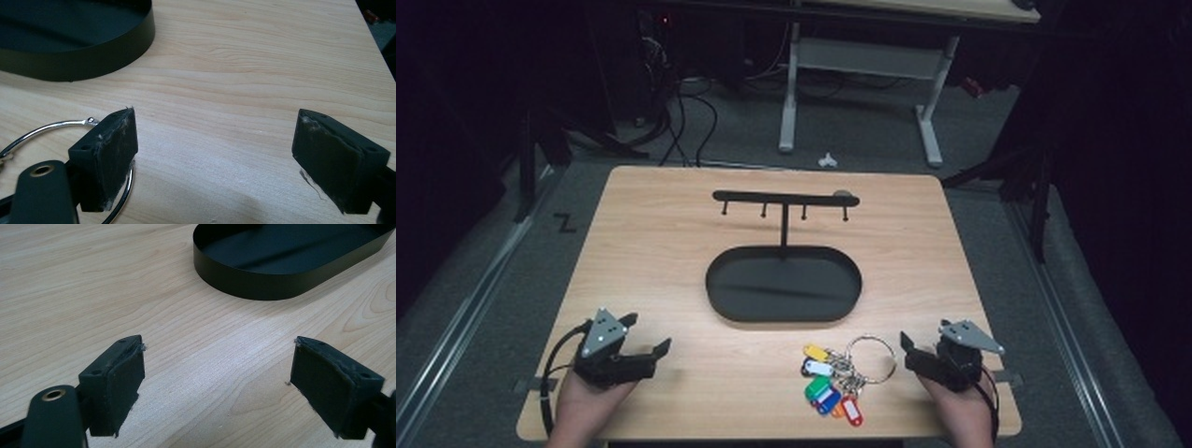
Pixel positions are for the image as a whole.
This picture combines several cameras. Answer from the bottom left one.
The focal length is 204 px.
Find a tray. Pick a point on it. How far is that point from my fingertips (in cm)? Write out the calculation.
Where the fingertips would meet: pixel (215, 349), depth ≈ 11.4 cm
Tray: pixel (260, 283), depth ≈ 19.4 cm
Ahead = object depth - fingertip depth = 19.4 - 11.4 = 8.0 cm
Right of the fingertips ≈ 5.1 cm
Down from the fingertips ≈ -5.7 cm
Straight-line distance = sqrt(ahead^2 + right^2 + down^2) = sqrt(8.0^2 + 5.1^2 + (-5.7)^2) = 11.1 cm
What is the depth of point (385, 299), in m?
0.21
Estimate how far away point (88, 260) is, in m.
0.26
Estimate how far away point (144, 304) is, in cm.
20.5
